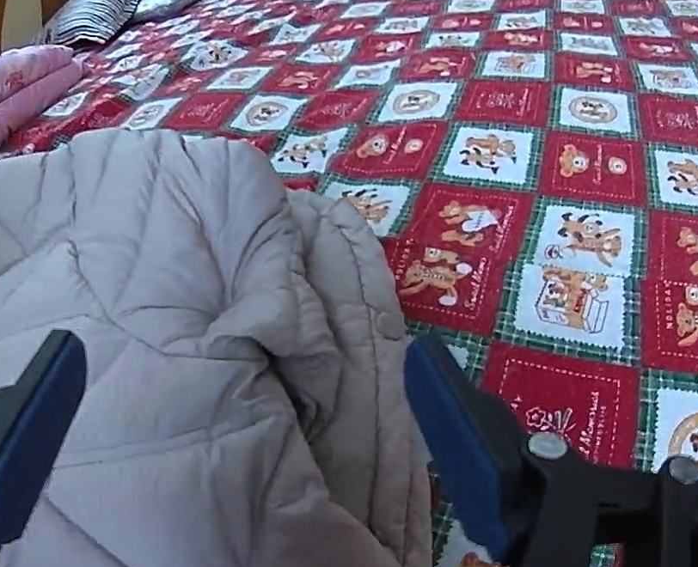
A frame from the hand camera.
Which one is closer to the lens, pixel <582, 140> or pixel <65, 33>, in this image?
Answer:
pixel <582, 140>
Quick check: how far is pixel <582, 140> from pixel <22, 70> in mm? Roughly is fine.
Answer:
approx. 923 mm
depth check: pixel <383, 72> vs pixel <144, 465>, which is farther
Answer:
pixel <383, 72>
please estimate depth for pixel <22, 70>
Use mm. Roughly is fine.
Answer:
approx. 779 mm
